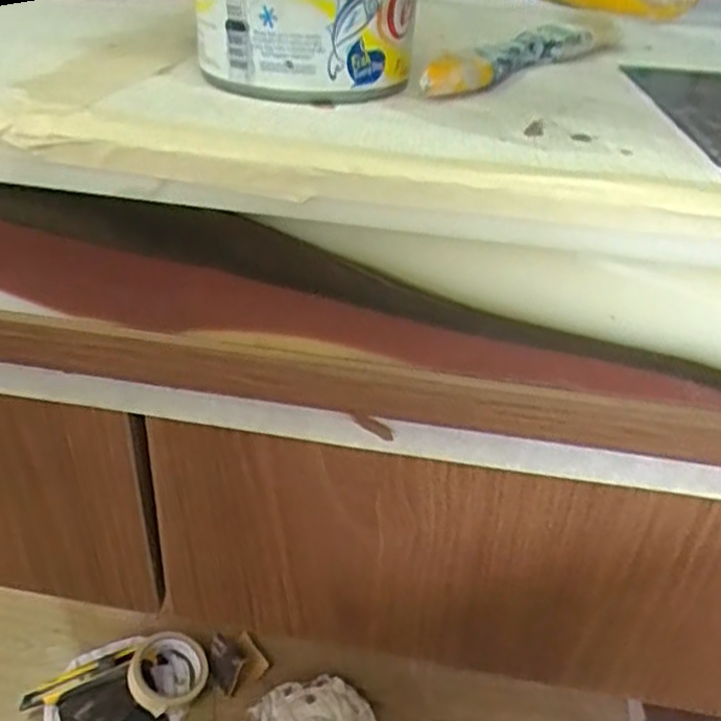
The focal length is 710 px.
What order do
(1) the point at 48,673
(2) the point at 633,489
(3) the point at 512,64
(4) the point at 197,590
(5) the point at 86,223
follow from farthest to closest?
(1) the point at 48,673, (4) the point at 197,590, (3) the point at 512,64, (2) the point at 633,489, (5) the point at 86,223

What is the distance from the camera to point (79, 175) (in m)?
0.219

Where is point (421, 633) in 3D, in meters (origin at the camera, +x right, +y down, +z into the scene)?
(0.028, 0.126, 0.328)

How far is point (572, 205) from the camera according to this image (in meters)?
0.198

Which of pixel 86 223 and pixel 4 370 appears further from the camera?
pixel 4 370

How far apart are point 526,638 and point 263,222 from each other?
0.225 metres

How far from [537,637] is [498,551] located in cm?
5.9

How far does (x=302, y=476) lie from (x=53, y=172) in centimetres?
14.1

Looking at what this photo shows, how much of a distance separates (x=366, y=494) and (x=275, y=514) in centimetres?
4.4

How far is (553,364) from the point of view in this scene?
23.2 cm

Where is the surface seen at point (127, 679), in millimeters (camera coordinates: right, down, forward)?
(-301, 413, 926)

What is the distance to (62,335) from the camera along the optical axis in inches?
9.98

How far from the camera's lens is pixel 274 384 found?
251 millimetres

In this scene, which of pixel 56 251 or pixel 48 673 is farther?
pixel 48 673

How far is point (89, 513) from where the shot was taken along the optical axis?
0.319 meters

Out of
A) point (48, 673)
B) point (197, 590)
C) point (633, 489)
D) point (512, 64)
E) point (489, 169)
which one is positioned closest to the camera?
point (489, 169)

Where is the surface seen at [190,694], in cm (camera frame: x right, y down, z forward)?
(-21.9, 43.1, 92.2)

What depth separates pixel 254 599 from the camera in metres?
0.341

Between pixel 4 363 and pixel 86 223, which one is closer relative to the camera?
pixel 86 223

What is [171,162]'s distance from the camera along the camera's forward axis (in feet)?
0.685

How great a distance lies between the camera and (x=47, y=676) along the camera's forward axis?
3.090 ft

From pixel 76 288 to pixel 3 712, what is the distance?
89.0 centimetres

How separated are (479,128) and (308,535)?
0.583ft
